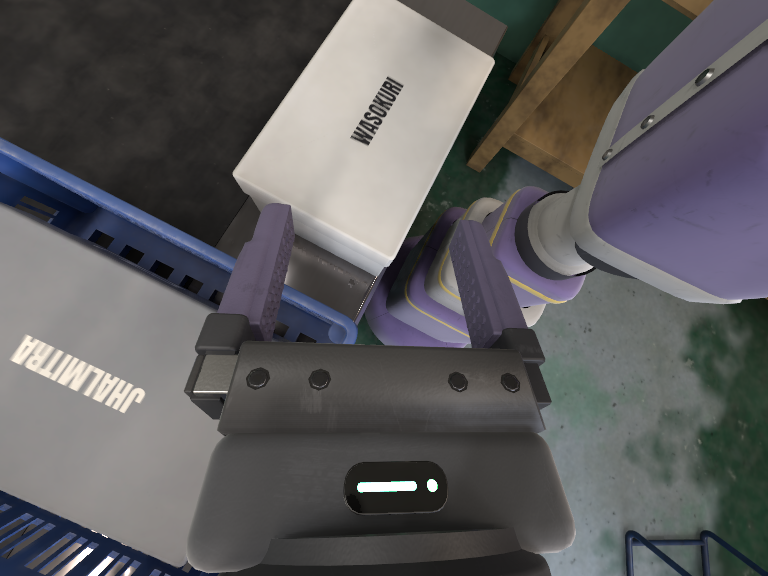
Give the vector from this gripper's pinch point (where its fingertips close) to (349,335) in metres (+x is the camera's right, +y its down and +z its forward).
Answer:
(-0.027, 0.068, 0.136)

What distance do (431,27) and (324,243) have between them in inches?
12.50

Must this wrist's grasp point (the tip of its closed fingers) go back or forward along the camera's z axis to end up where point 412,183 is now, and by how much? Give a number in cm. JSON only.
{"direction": "forward", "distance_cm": 22.4}

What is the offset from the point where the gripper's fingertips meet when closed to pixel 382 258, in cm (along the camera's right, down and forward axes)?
(0.2, -0.8, 21.1)

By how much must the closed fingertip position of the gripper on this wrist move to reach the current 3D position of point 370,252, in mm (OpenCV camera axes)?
(-12, -14, 212)

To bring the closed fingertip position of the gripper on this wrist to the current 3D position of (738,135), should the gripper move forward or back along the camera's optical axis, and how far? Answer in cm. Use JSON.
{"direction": "forward", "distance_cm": 1.8}

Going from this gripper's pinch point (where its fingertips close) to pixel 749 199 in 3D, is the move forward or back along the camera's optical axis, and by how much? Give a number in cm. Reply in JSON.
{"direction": "forward", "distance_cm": 3.0}

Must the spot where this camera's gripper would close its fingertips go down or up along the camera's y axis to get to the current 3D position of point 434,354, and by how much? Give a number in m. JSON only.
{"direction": "down", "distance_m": 0.042}

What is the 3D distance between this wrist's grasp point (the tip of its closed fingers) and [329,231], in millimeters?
223

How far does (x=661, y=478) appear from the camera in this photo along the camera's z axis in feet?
3.932

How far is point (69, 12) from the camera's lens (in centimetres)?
44.3

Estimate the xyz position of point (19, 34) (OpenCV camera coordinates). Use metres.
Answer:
(-0.524, -0.365, 0.427)

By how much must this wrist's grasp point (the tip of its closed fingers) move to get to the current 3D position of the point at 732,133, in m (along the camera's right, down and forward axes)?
(0.178, -0.051, 0.021)

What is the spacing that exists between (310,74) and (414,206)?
201mm

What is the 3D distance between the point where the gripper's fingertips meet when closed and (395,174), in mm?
248

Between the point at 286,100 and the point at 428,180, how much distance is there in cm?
18.8

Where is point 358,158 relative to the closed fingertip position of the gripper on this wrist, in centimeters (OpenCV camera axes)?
(-2.6, -12.5, 21.9)

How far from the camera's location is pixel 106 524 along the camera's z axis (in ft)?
0.810

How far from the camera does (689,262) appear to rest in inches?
8.55

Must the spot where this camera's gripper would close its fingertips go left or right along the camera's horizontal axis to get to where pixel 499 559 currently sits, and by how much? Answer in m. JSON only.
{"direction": "right", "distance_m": 0.021}
